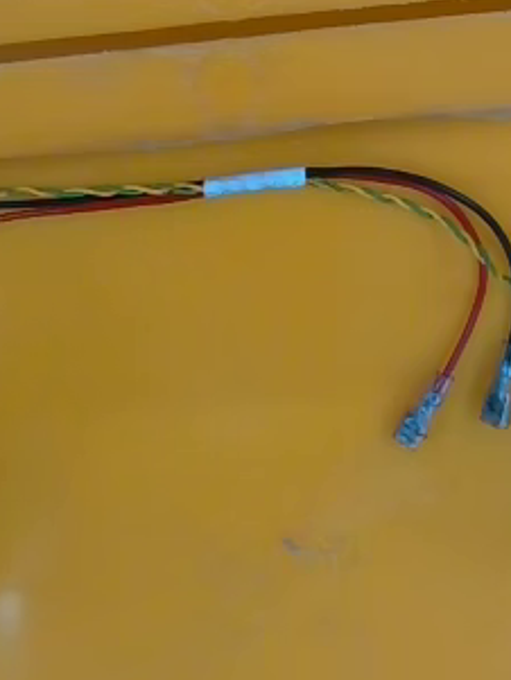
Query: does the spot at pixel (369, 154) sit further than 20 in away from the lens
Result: no
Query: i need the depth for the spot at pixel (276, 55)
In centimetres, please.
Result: 13.7 cm
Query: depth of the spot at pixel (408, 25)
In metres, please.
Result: 0.136 m
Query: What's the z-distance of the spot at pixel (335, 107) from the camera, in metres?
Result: 0.141 m
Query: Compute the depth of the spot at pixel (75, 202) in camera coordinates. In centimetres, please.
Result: 21.1 cm
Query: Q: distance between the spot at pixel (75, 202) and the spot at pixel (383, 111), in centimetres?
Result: 9.4 cm
